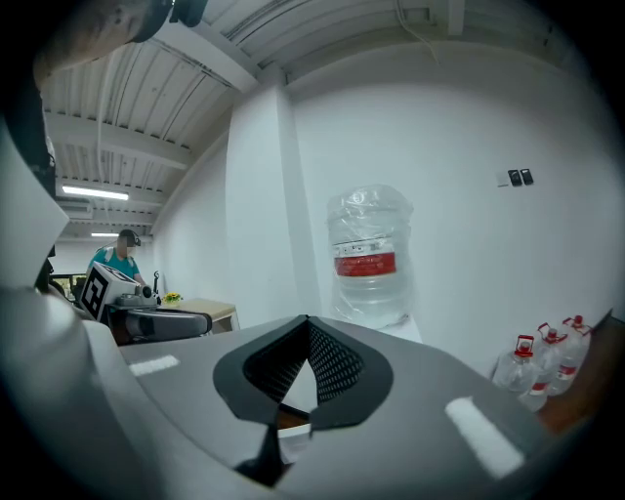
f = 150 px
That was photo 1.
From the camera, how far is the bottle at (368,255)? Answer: 0.395 meters
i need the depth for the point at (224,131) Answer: 1.361 meters
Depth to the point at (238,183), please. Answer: 0.874 meters
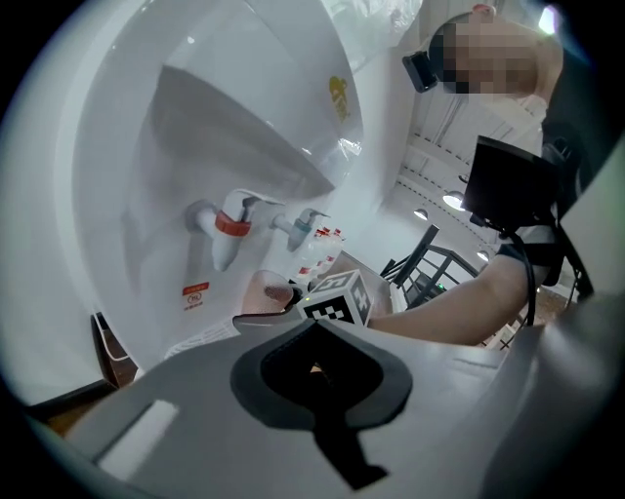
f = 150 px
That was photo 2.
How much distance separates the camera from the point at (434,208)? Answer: 3.778 meters
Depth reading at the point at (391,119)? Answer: 1.300 meters
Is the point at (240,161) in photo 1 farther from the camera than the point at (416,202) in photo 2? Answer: no
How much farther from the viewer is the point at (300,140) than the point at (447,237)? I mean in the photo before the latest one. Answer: 0.340 meters
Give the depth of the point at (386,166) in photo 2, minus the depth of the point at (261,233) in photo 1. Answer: 1.361 meters
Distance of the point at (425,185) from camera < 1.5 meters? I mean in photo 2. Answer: no
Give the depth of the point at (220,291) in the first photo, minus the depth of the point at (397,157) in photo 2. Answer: -0.920 meters
